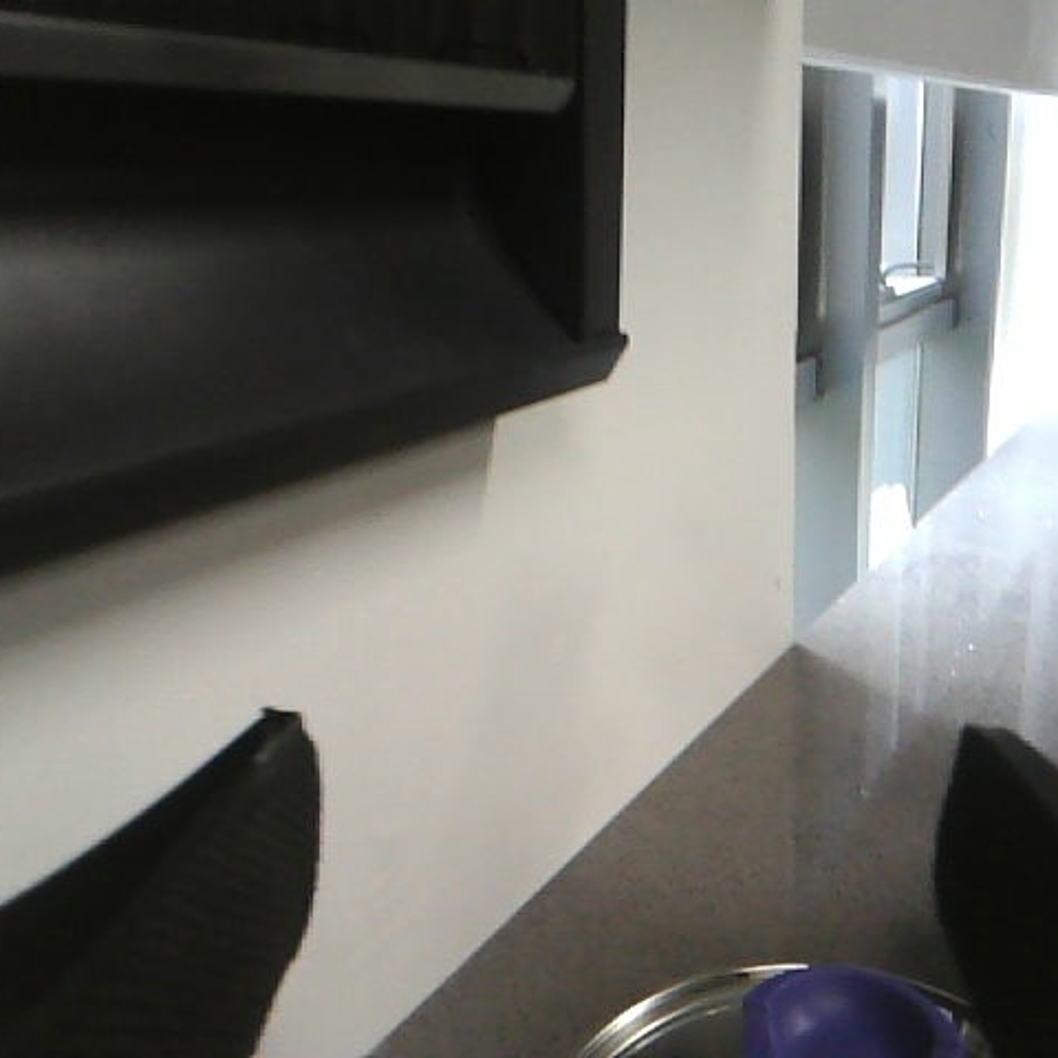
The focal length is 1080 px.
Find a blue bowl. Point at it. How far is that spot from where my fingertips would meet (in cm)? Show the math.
Where the fingertips would meet: at (634, 794), depth ~ 11.6 cm
Blue bowl: at (821, 1012), depth ~ 29.3 cm
Forward = object depth - fingertip depth = 29.3 - 11.6 = 17.7 cm
Right of the fingertips ~ 4.9 cm
Down from the fingertips ~ 10.8 cm
Total distance = sqrt(forward**2 + right**2 + down**2) = sqrt(17.7**2 + 4.9**2 + 10.8**2) = 21.3 cm
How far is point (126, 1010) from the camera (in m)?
0.07
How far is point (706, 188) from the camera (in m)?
0.71
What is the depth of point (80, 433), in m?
0.30
